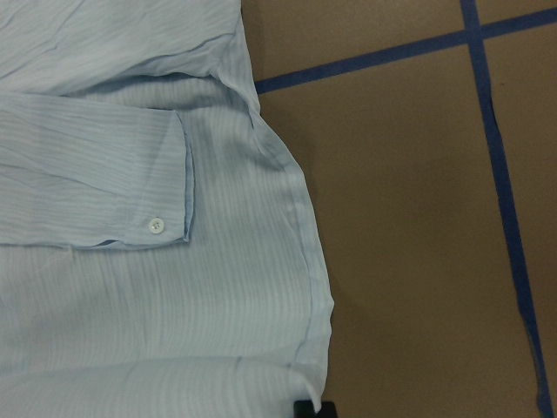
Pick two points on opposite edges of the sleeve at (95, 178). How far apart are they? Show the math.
True span ≈ 11.7 cm
Endpoints: (94, 248), (97, 102)
Span in the image = √((97 - 94)² + (248 - 102)²) = 146 px
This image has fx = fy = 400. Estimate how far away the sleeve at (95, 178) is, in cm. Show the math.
Distance = focal length × true span / span in the image = 400 × 11.7 / 146 = 32.1 cm
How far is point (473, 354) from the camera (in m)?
0.28
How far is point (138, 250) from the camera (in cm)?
32.3
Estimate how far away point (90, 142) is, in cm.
32.6
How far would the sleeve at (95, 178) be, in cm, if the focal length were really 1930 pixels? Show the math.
Distance = focal length × true span / span in the image = 1930 × 11.7 / 146 = 154.7 cm
